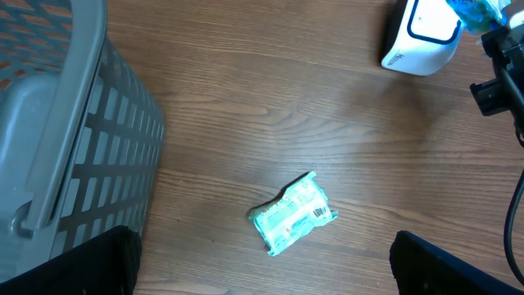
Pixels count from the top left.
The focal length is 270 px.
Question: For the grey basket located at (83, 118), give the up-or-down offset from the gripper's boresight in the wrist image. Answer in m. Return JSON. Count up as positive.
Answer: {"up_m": 0.021}

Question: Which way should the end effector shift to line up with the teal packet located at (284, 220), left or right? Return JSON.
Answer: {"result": "right"}

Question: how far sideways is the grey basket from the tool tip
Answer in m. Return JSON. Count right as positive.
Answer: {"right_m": -0.103}

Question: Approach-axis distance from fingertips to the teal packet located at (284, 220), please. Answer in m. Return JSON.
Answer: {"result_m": 0.228}

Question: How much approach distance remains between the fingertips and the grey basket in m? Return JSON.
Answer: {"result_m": 0.072}

